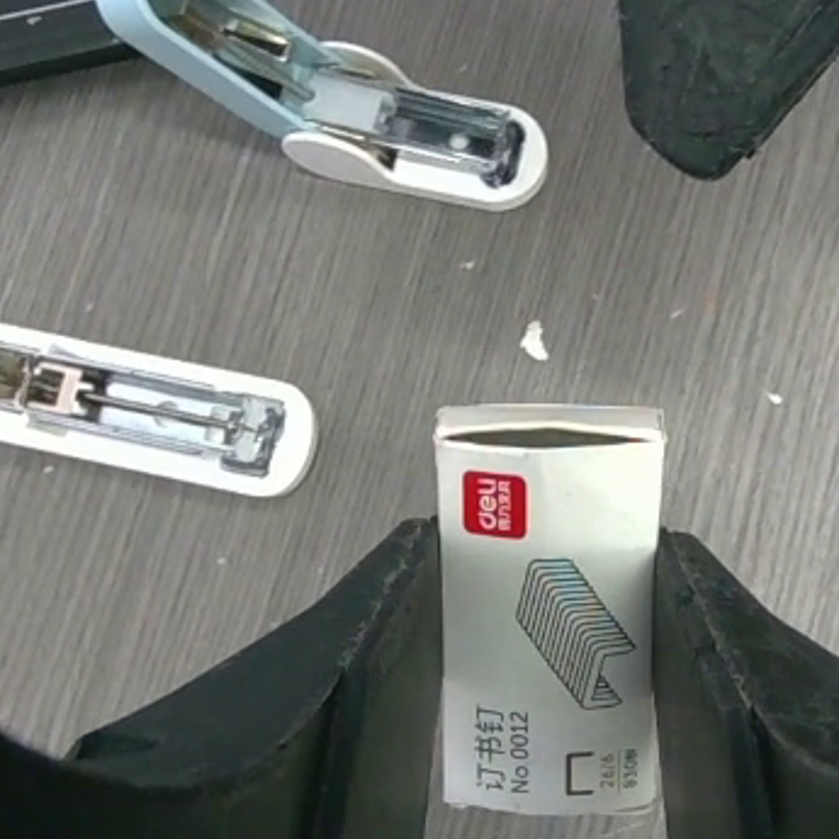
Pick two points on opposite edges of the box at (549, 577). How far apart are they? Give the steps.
Physical size ≈ 5.6 cm
Edges: (549, 407), (549, 813)
Size in the image = 813 - 407 = 406 px
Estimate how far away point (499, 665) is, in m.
0.138
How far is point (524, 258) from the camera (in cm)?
27.6
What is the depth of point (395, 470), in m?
0.268
